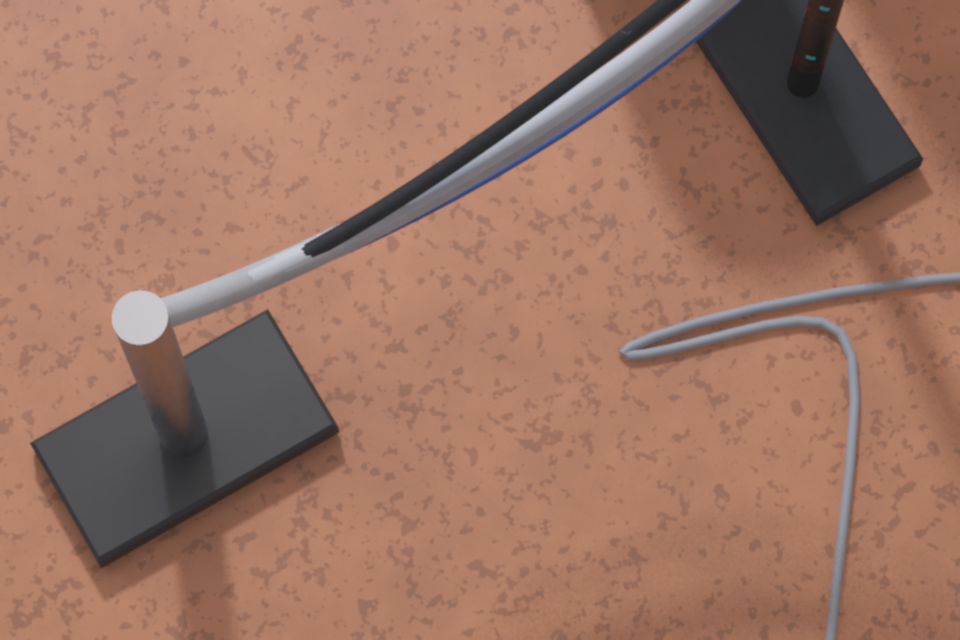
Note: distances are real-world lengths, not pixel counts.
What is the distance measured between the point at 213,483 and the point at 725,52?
11.76 inches

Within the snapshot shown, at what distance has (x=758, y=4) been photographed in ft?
4.617

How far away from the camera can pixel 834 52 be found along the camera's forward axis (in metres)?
1.401

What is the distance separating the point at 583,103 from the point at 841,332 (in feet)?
0.681

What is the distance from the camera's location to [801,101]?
139.5cm

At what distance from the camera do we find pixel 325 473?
1363 millimetres

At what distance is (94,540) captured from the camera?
134.0 centimetres

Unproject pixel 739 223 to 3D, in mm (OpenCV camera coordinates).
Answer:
(115, -43, 1395)

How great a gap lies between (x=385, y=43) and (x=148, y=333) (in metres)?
0.286

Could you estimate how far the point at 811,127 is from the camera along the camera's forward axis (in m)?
1.391

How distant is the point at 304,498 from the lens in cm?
136.0

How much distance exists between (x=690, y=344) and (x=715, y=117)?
0.108 m

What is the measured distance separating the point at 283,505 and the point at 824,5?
31.7cm

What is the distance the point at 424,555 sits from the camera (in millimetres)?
1353

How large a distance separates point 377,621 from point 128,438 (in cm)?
13.3

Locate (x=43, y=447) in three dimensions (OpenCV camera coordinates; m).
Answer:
(-0.188, 0.055, 1.351)

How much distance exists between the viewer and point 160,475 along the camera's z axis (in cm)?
134.7

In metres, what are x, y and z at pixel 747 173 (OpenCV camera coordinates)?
(0.120, -0.065, 1.401)
